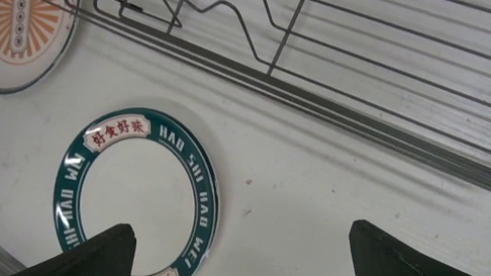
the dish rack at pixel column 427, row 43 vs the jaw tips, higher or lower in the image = higher
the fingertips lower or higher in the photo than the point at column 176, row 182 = lower
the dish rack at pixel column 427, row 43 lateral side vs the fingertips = right
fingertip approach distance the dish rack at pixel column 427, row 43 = 19.9 centimeters
